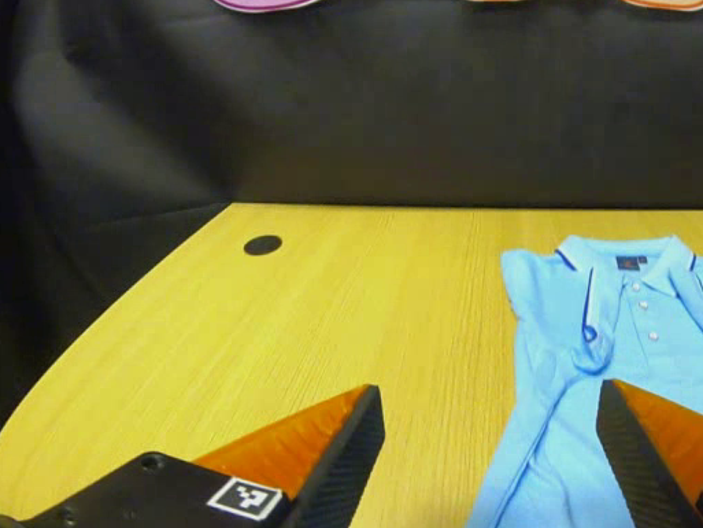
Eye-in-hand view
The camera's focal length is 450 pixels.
Question: What distance separates the wooden table at column 332, row 313 from the camera?
Answer: 17.3 inches.

Question: The light blue shirt at column 569, row 495 and the surface at column 430, row 172: which of them is farther from the lens?
Answer: The surface at column 430, row 172.

Question: Which object, the surface at column 644, row 280 or the surface at column 451, row 56, has more distance to the camera?
Answer: The surface at column 451, row 56.

